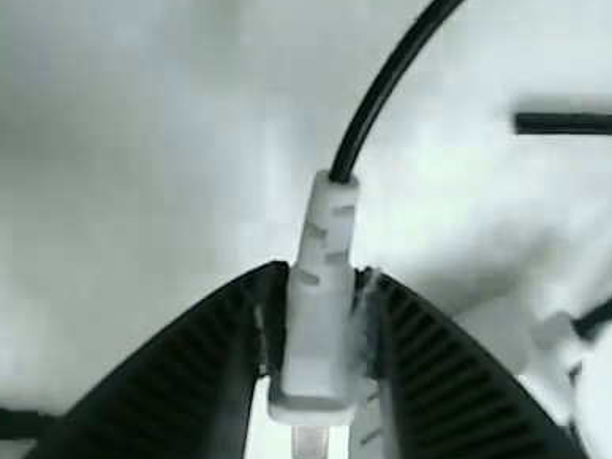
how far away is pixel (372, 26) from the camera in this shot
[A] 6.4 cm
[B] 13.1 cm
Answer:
B
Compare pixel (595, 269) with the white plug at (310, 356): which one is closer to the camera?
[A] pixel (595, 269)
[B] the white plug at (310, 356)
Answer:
B
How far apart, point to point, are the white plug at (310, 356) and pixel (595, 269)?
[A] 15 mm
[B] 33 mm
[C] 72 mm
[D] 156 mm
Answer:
C
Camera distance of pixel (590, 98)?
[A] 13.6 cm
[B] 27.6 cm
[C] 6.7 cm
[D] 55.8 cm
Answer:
A
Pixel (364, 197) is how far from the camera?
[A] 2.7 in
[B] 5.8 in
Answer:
B
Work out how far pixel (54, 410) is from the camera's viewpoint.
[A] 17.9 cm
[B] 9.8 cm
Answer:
A
